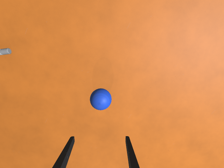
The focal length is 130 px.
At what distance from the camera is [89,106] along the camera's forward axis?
27.5cm

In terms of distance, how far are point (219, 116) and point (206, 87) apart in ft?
0.259

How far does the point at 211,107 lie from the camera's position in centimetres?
27.9

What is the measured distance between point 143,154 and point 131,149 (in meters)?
0.240

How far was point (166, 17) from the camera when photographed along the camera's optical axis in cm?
22.7

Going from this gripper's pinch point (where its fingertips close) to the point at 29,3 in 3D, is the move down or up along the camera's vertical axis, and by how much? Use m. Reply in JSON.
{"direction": "up", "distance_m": 0.182}

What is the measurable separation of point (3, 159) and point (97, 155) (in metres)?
0.217

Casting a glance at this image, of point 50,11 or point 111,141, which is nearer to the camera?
point 50,11

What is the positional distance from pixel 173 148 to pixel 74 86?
26.2cm

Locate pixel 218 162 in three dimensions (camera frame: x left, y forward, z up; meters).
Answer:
(-0.256, 0.324, -0.189)

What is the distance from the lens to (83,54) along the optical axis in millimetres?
244

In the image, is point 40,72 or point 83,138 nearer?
point 40,72

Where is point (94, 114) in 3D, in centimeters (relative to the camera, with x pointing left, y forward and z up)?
(3.7, 28.0, -6.4)

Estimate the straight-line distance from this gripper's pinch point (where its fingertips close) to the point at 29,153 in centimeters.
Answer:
27.4

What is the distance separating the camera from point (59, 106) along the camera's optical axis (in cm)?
27.4

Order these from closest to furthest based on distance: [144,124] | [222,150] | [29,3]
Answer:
[29,3] → [144,124] → [222,150]

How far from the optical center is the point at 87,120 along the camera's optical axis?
28.4 centimetres

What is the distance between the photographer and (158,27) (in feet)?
0.761

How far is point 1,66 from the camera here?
248 mm

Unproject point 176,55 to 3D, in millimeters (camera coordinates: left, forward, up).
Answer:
(-118, 247, 52)

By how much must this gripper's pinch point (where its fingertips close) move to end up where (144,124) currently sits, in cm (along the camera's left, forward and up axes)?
(-8.1, 16.3, -3.6)

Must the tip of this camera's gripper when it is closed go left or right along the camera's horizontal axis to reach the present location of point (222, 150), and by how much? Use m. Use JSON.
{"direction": "right", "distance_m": 0.267}

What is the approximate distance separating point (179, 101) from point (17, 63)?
320 mm

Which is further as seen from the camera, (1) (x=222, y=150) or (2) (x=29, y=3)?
(1) (x=222, y=150)

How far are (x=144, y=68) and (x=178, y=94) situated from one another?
9.0 cm

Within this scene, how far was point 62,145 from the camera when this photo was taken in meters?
0.303

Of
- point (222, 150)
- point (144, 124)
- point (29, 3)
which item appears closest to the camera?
point (29, 3)
